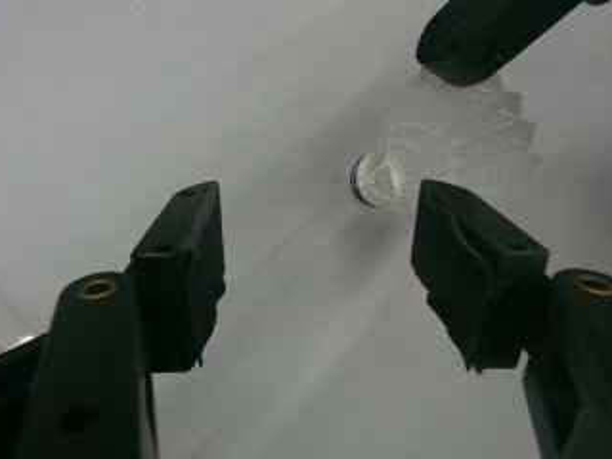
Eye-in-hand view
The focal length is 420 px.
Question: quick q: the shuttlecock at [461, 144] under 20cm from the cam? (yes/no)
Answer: yes

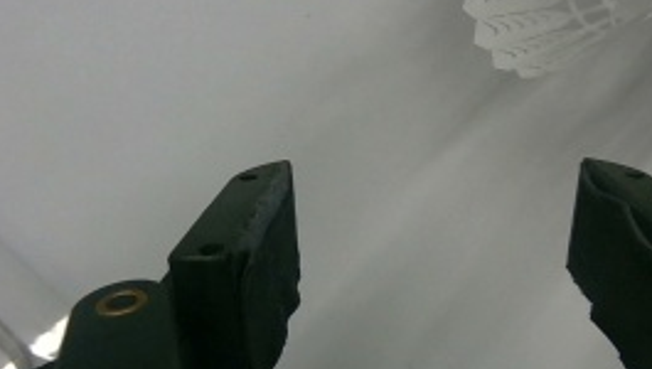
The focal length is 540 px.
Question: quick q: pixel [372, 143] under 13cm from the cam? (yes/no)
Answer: no

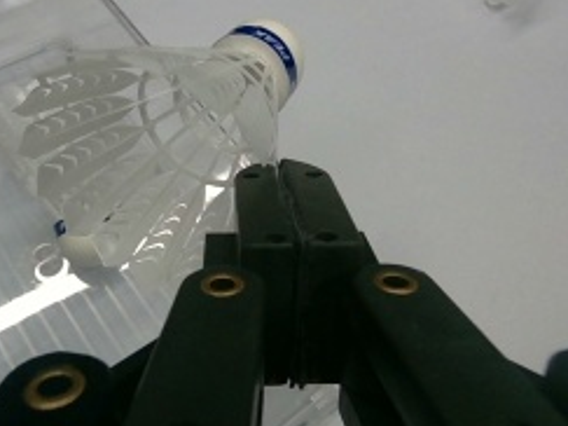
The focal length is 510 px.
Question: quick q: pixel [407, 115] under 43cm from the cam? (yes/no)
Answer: yes

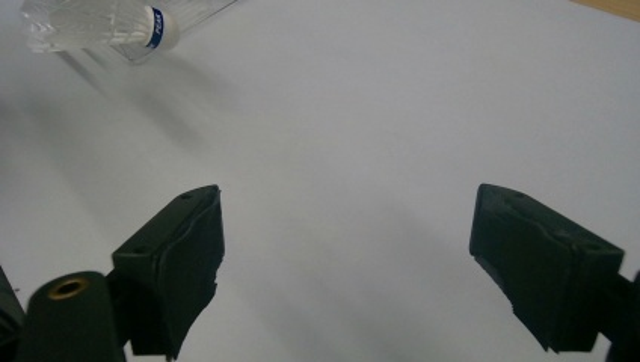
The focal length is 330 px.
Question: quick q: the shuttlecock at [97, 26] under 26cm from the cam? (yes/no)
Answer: yes

